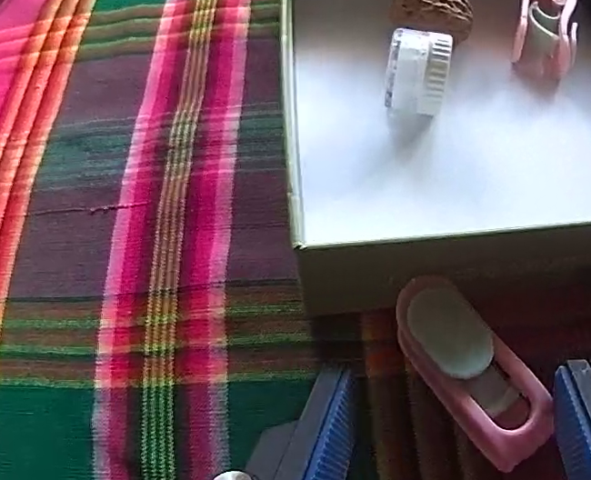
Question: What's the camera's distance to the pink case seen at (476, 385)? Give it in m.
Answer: The depth is 0.121 m.

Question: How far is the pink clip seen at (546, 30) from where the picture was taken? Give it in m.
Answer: Estimated at 0.181 m.

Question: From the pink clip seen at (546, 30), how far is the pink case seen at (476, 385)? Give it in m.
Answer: I get 0.136 m.

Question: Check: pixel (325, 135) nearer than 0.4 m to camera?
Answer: yes

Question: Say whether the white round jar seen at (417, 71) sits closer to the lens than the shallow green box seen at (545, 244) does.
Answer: no

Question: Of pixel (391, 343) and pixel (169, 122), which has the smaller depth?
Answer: pixel (391, 343)

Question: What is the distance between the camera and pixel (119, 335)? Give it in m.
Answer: About 0.153 m.

